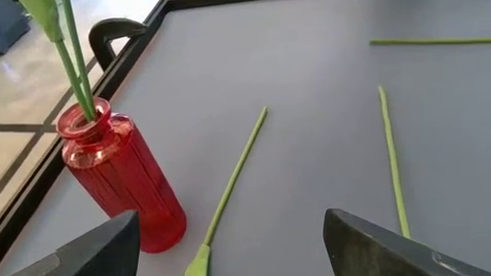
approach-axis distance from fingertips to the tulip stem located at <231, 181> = 188 mm
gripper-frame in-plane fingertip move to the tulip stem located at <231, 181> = right: 17 mm and down: 61 mm
